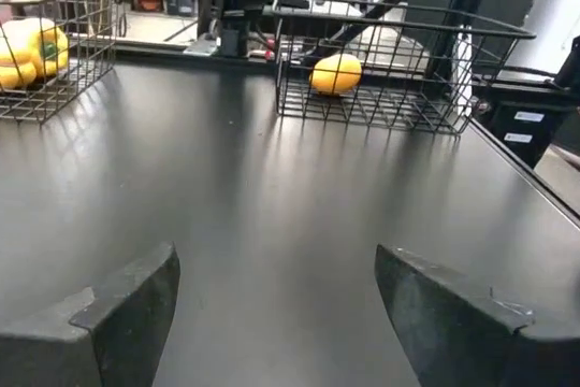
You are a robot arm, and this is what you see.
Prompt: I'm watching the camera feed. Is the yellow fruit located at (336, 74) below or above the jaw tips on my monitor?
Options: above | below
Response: above

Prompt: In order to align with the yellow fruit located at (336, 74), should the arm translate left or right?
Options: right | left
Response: right

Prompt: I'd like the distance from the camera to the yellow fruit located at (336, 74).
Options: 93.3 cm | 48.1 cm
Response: 48.1 cm

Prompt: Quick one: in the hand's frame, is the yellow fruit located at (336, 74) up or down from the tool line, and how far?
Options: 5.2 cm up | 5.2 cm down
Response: 5.2 cm up

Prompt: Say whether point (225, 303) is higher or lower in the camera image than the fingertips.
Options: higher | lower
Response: lower

